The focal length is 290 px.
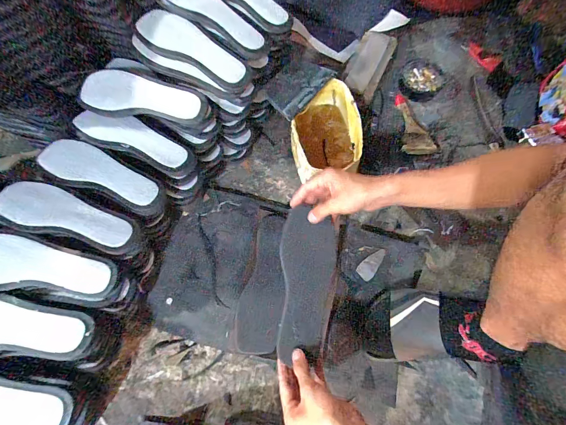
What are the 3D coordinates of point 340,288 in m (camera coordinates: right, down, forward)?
(0.109, 0.143, 0.536)

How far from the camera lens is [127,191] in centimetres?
48.5

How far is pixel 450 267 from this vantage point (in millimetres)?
554

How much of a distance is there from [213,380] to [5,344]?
0.999 feet

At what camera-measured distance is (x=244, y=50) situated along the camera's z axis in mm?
515

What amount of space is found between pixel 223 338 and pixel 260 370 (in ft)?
0.28

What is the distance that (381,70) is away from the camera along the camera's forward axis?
0.67 metres

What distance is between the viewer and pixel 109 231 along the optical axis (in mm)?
459

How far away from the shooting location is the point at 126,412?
0.48m

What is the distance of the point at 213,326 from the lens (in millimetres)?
522

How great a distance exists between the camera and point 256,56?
526mm

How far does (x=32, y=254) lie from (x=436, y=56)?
3.039 feet

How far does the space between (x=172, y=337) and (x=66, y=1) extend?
0.64 metres

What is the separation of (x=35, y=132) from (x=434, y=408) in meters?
0.95

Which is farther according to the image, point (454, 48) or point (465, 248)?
point (454, 48)

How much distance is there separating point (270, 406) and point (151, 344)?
237mm

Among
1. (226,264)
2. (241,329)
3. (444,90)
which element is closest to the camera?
(241,329)

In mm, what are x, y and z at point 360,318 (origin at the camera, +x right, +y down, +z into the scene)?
(139, 190, 511)

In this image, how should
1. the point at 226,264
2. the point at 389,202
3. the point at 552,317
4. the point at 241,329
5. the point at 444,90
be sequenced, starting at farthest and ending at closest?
the point at 444,90 → the point at 226,264 → the point at 241,329 → the point at 389,202 → the point at 552,317

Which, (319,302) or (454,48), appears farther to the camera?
(454,48)

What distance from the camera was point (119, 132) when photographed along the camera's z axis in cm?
51.4

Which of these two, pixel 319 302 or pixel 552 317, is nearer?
pixel 552 317

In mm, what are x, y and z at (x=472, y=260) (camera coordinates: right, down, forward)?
(364, 93, 550)
